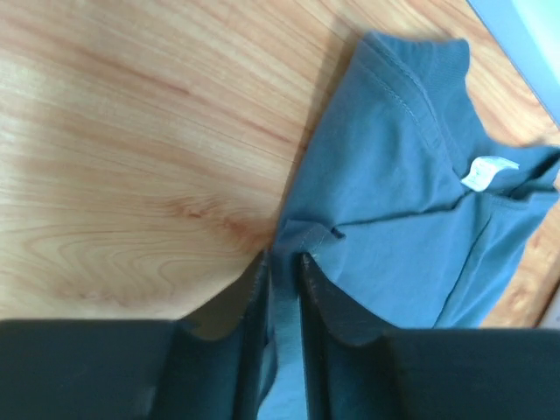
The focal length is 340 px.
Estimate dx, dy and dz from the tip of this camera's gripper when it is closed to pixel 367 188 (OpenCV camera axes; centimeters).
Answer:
(3.8, -3.1, 0.6)

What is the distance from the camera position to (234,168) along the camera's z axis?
128 mm

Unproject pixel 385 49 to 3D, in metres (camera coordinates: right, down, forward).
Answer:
(0.037, -0.061, 0.126)

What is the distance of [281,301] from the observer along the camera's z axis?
15.2cm

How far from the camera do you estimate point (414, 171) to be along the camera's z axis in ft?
0.521

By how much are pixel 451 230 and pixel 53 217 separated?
0.203 m

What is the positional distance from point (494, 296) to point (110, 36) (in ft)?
1.009

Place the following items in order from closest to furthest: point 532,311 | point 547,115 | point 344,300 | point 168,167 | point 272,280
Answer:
1. point 344,300
2. point 168,167
3. point 272,280
4. point 547,115
5. point 532,311

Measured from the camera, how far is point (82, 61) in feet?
0.298

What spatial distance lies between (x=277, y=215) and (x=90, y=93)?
81mm

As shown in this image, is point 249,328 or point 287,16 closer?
point 249,328

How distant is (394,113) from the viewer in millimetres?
132

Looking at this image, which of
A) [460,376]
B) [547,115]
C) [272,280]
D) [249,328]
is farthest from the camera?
[547,115]

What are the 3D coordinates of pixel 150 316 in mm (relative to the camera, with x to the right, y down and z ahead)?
(-53, 40, 131)

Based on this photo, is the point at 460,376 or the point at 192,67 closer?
the point at 460,376

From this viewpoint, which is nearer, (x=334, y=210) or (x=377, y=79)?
(x=377, y=79)

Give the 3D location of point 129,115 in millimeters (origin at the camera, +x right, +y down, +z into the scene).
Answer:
(-47, -29, 102)

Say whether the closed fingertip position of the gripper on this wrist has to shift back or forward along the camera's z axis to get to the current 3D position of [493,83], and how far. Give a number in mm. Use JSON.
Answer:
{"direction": "forward", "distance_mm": 49}

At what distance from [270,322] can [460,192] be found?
139 mm

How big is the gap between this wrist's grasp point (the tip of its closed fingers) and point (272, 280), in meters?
0.010

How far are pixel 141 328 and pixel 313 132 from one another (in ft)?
0.393

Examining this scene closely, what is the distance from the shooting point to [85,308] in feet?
0.381

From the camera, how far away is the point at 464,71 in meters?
0.160

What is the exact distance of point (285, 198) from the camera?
0.479 feet

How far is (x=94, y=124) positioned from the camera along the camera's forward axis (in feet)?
0.321

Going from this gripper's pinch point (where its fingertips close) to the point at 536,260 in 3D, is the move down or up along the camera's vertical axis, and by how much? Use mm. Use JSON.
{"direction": "down", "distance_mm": 31}
